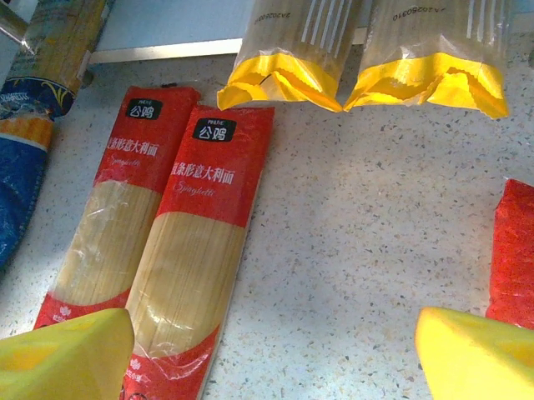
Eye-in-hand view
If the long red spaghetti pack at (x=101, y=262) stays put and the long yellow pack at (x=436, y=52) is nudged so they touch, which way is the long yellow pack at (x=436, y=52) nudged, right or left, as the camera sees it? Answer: left
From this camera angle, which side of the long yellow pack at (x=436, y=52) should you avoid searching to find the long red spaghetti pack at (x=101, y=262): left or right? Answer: right
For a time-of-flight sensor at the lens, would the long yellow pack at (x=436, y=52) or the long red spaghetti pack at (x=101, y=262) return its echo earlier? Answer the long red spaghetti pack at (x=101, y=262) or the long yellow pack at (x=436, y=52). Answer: the long yellow pack
